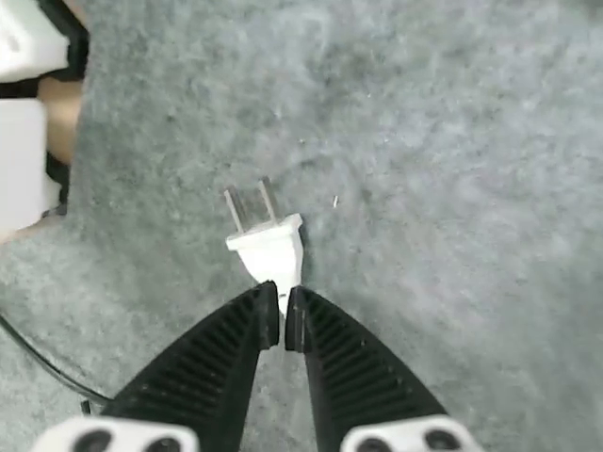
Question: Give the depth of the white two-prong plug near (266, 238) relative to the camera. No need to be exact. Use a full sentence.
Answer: The distance between the lens and the white two-prong plug near (266, 238) is 14 centimeters.

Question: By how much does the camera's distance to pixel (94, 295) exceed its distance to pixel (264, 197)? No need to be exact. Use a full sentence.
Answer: The depth gap between pixel (264, 197) and the farther pixel (94, 295) is 4 centimeters.

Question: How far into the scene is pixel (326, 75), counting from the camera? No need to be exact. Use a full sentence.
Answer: The z-distance from the camera to pixel (326, 75) is 12 centimeters.

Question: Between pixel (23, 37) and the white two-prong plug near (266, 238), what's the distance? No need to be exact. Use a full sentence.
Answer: The distance from pixel (23, 37) to the white two-prong plug near (266, 238) is 10 centimeters.

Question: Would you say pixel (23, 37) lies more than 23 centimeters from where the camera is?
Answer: no

